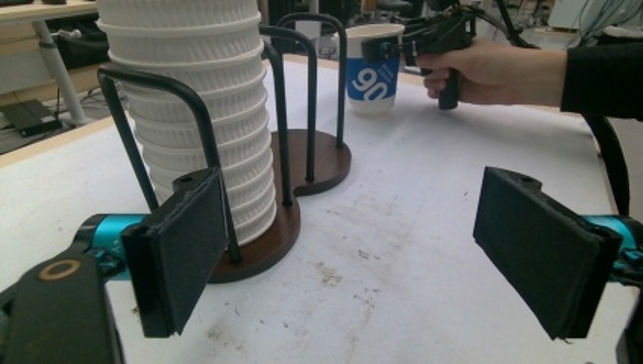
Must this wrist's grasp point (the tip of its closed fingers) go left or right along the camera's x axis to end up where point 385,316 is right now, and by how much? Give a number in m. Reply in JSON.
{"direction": "right", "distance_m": 0.027}

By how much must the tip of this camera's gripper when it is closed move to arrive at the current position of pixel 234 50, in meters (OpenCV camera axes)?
(-0.052, -0.069, 0.044)

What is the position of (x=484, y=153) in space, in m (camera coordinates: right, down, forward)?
(0.179, -0.029, 0.355)

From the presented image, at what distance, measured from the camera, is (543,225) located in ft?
0.245

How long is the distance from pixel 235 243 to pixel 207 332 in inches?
1.99

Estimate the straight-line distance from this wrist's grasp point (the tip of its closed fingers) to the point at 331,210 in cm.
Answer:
15.7

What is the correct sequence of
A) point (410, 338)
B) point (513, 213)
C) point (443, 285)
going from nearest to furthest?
point (513, 213) < point (410, 338) < point (443, 285)

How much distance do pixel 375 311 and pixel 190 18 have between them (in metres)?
0.178

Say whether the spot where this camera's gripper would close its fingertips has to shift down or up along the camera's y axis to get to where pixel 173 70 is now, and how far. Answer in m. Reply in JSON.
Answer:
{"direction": "up", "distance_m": 0.056}

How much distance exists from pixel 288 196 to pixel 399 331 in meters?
0.120

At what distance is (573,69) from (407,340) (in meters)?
0.325

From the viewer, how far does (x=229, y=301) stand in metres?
0.195

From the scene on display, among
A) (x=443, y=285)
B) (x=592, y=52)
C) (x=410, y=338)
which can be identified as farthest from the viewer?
(x=592, y=52)

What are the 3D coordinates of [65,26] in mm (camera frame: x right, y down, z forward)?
(-1338, -813, 1716)

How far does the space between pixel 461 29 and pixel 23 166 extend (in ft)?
1.522

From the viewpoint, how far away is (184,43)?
5.63 inches

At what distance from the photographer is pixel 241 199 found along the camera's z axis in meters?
0.199

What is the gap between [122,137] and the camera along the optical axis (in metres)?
0.185

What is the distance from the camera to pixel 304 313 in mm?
190

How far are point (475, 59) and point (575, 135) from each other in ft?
0.564

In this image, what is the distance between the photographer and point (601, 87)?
0.324 m

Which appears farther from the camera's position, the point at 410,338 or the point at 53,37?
the point at 53,37

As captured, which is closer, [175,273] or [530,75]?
[175,273]

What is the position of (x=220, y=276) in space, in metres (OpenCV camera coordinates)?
(-0.061, 0.059, 0.202)

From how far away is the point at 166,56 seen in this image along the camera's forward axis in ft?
0.475

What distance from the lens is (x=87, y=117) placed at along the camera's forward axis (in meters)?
1.744

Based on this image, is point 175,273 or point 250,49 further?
point 250,49
